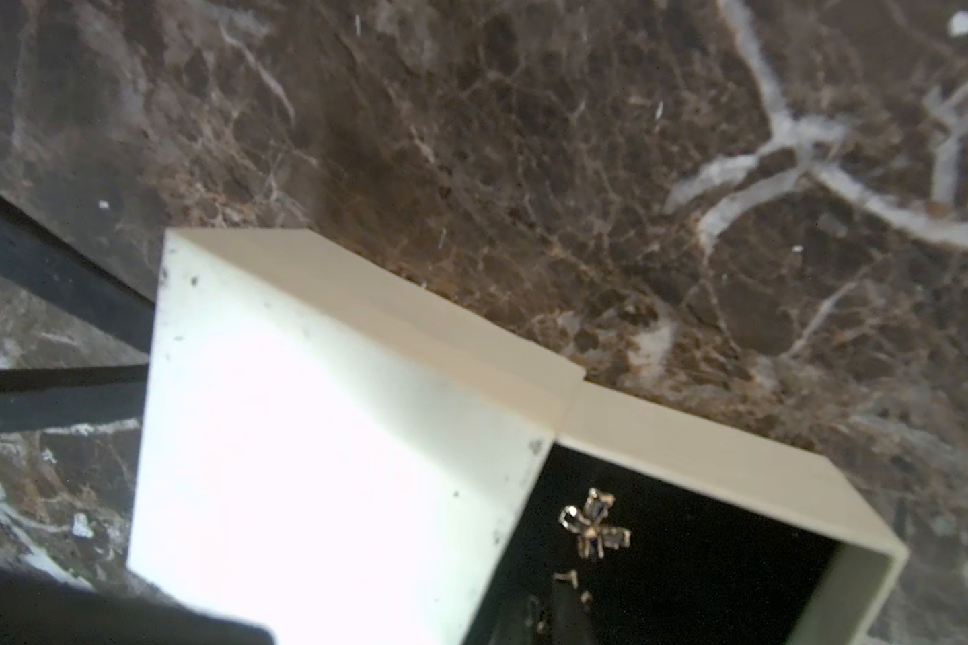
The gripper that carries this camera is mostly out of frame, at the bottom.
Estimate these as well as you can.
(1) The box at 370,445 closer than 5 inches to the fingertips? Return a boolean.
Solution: True
